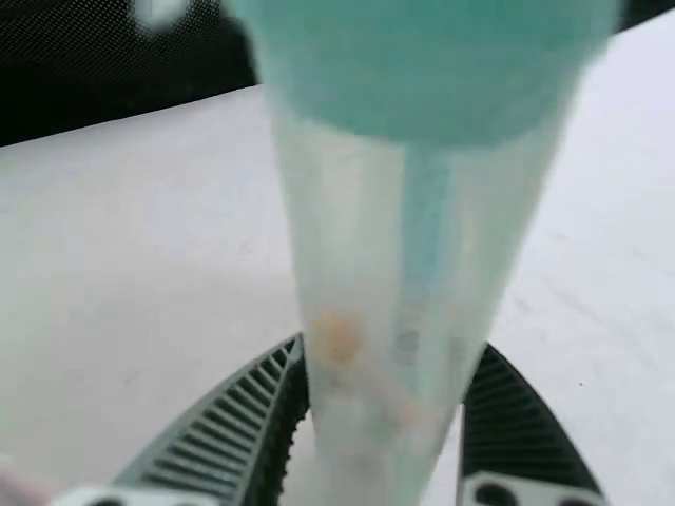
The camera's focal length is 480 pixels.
The spot at pixel column 105, row 326 has a depth from the camera of 10.7 inches.
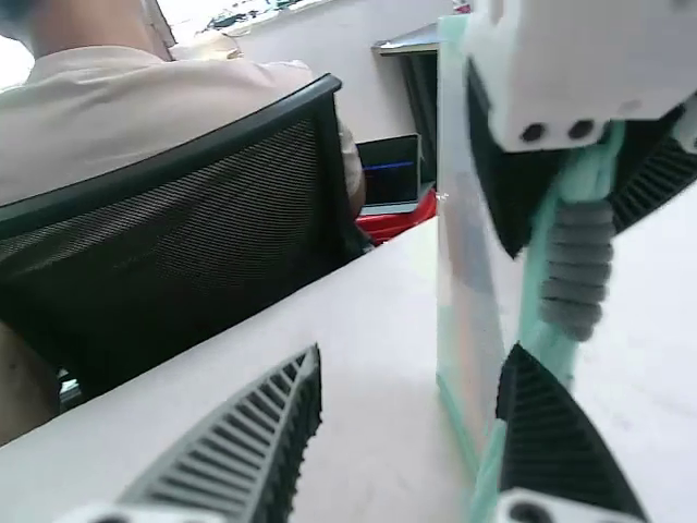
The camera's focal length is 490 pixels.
The spot at pixel column 647, row 315 has a depth from the camera of 12.0 inches.
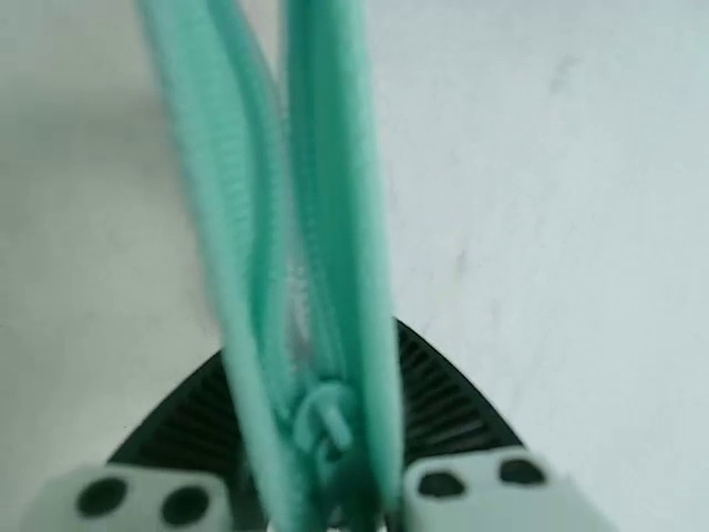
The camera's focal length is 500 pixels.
The spot at pixel column 149, row 90 has a depth from the camera of 8.9 inches.
